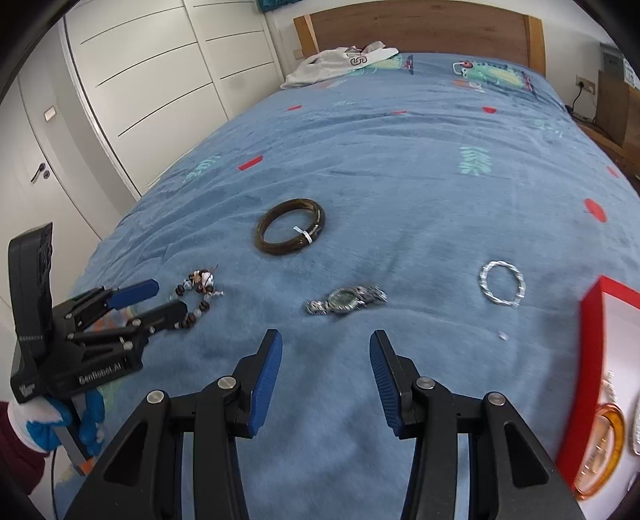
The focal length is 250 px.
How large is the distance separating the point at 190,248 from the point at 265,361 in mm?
242

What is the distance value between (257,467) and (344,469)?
5.8 cm

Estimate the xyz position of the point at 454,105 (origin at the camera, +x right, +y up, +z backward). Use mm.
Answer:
(303, 395, -425)

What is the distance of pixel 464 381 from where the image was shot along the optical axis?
124mm

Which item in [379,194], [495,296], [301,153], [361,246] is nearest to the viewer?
[495,296]

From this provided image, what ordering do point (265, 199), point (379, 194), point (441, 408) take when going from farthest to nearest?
point (265, 199)
point (379, 194)
point (441, 408)

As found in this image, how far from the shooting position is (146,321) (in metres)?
0.141

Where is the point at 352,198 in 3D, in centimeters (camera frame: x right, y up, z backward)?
(2.7, 7.8, -25.1)

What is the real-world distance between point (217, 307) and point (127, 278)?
0.219 metres

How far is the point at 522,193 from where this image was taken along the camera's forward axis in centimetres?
21.1

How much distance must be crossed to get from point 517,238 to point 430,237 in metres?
0.091

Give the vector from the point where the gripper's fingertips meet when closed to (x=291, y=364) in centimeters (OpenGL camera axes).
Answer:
(-2.6, -2.8, -3.3)

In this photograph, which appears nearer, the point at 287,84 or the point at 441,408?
the point at 441,408

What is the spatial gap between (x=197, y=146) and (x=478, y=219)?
0.831 metres

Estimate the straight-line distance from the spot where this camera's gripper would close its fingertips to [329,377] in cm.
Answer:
3.7

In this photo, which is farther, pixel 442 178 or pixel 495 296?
pixel 442 178

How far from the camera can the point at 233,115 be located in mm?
1187

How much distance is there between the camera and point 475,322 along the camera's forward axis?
14.5 cm

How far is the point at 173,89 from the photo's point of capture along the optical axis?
786 millimetres

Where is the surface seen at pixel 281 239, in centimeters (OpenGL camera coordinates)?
(-4.4, 3.2, -23.7)

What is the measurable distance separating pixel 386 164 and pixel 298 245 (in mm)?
161

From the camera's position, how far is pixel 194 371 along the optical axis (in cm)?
17.5

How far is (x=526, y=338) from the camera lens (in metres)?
0.125

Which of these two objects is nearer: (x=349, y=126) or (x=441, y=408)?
(x=441, y=408)

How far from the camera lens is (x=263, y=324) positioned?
0.614 feet

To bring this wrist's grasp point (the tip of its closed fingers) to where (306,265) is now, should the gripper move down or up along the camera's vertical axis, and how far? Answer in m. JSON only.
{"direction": "up", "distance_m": 0.043}

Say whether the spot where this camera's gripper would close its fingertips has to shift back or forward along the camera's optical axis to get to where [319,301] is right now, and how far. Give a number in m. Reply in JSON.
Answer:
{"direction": "forward", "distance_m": 0.060}
